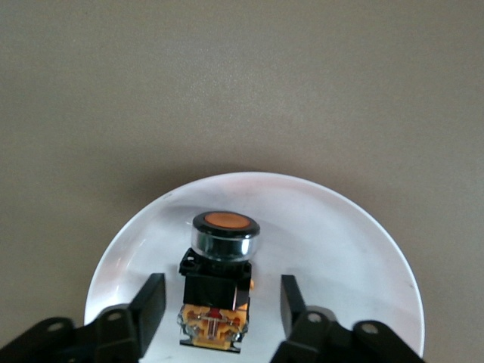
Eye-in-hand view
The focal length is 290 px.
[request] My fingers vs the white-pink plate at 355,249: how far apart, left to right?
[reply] Lining my fingers up with the white-pink plate at 355,249 takes a sideways move of 7.3 centimetres to the right.
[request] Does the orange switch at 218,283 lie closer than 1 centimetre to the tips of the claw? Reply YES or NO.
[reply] NO
